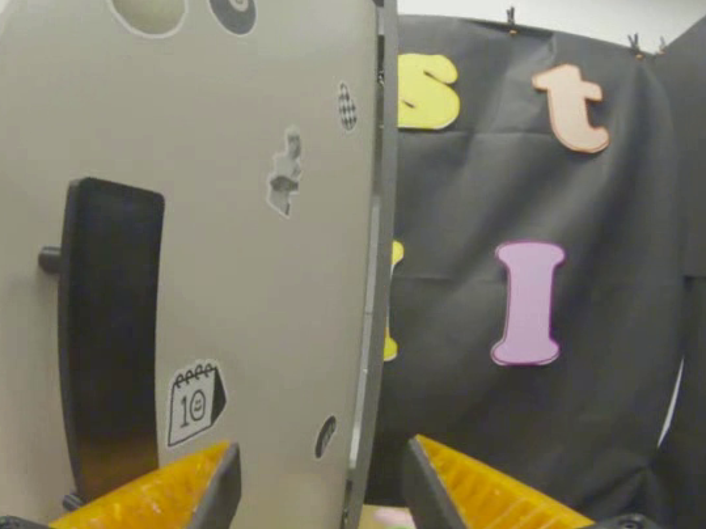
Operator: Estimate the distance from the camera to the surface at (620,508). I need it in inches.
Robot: Around 31.5 inches.
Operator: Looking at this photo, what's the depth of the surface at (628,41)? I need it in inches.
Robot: Around 34.5 inches.
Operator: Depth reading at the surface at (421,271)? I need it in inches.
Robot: Around 36.4 inches.
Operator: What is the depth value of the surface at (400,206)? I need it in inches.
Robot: Around 37.0 inches.
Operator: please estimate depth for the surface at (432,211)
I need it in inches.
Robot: Around 36.4 inches.
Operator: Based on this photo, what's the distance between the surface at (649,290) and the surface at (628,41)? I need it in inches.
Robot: Around 32.0 inches.
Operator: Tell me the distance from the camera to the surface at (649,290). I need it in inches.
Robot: Around 32.4 inches.
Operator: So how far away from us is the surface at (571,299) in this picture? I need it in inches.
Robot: Around 33.9 inches.
